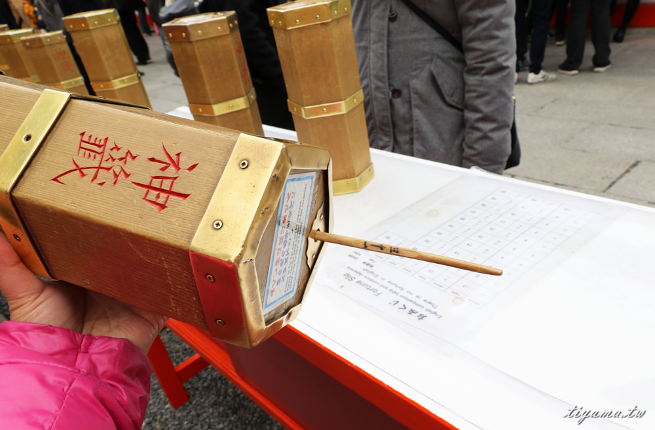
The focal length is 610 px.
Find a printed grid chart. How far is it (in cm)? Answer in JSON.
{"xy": [490, 243], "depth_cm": 64.1}
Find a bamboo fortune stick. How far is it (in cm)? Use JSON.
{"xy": [402, 252], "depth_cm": 47.4}
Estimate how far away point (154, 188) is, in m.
0.437
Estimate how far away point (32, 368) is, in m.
0.461
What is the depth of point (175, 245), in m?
0.422
